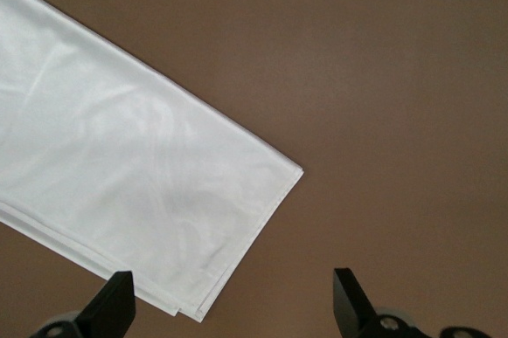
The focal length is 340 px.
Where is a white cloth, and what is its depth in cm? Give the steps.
Pixel: (102, 162)
Edges: (34, 238), (142, 63)
Apparent span = sqrt((142 - 34)**2 + (238 - 63)**2) = 206 px
Physical span ~ 35.3 cm
Depth = focal length * physical span / apparent span = 340 * 35.3 / 206 = 58.3 cm
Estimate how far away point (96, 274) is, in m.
0.586
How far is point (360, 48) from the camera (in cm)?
55.7
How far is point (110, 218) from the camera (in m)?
0.577
